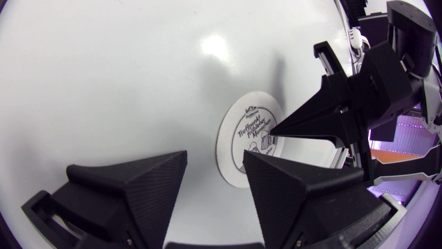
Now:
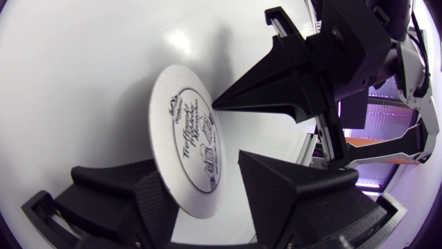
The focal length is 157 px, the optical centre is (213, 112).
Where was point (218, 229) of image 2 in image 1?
[249, 235]
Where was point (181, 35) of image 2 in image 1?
[236, 62]
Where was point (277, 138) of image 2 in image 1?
[311, 153]
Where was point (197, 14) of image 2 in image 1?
[248, 39]
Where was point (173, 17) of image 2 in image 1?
[228, 44]
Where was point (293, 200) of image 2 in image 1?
on the gripper
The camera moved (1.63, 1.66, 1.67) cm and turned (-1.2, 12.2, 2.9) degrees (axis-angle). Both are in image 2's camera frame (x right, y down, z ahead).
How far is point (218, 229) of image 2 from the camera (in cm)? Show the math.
Match in image 1: (249, 235)
Lens distortion: too large to triangulate
Depth by eye ≈ 16.9 cm
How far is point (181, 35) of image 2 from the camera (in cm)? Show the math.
Match in image 1: (236, 62)
Lens distortion: too large to triangulate
Depth by eye ≈ 12.0 cm
